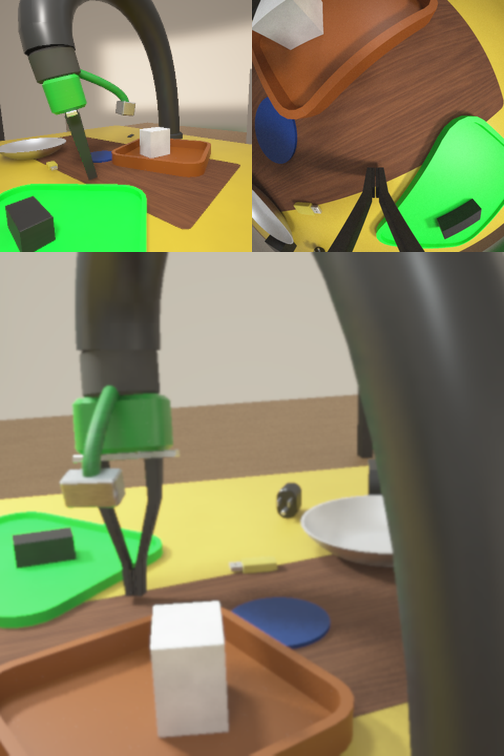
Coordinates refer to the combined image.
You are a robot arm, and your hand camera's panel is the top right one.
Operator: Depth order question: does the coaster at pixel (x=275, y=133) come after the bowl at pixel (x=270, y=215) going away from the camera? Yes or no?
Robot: no
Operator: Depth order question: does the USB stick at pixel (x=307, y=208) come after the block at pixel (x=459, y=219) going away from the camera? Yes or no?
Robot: yes
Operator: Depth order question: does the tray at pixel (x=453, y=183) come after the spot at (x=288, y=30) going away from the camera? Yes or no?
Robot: yes
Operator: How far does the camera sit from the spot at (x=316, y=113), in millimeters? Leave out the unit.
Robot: 105
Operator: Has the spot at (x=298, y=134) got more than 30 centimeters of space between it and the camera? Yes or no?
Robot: no
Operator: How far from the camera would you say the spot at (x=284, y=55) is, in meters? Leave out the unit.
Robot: 0.101
